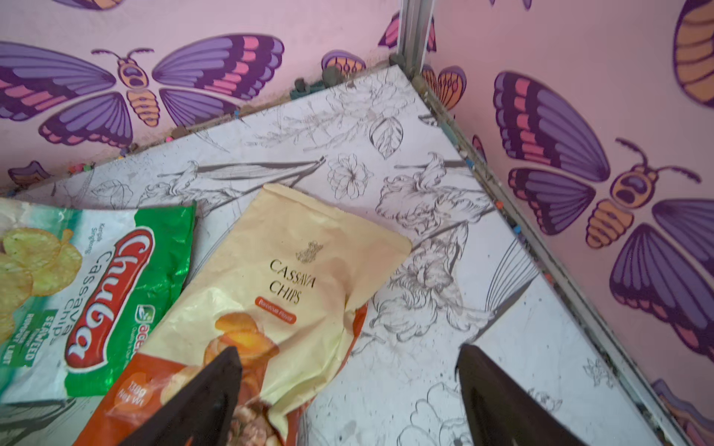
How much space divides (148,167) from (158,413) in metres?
0.385

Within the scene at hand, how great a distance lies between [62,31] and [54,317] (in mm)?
288

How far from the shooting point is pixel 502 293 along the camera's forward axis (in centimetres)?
24.4

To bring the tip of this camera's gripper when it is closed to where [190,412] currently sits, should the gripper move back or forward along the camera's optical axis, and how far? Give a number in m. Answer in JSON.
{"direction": "back", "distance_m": 0.027}

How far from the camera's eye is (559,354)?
0.719 ft

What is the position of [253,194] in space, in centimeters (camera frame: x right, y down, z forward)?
(-12.4, -2.8, 31.9)

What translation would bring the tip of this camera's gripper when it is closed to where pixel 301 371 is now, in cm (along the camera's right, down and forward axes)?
(-4.0, 6.4, 10.6)

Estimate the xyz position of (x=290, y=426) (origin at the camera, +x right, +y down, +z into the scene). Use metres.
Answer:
(-0.046, 0.148, 0.191)

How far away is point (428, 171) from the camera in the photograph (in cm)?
30.9

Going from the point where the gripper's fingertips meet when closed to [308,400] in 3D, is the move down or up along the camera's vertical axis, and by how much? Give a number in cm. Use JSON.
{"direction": "down", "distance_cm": 8.5}

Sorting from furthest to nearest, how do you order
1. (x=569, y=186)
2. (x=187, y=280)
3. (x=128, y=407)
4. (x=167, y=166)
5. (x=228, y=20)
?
(x=167, y=166), (x=228, y=20), (x=187, y=280), (x=569, y=186), (x=128, y=407)

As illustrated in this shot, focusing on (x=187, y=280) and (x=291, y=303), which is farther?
(x=187, y=280)

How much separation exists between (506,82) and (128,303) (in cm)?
45.4

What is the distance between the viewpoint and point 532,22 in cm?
23.6

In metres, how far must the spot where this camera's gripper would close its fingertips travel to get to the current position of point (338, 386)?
0.158

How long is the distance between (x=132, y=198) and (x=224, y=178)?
123mm

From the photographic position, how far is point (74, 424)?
232mm

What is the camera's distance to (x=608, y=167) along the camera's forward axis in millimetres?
215

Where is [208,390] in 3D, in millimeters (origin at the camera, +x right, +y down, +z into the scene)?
(-43, 48, 76)

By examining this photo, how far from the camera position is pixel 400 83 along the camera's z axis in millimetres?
378

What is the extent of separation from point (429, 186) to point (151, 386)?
0.322 m

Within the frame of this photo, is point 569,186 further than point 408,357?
Yes

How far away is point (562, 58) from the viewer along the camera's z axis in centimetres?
22.2

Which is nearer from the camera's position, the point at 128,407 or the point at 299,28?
the point at 128,407

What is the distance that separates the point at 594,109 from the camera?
0.211 m

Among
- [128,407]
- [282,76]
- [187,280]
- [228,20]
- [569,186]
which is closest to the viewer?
[128,407]

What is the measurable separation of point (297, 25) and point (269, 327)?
362mm
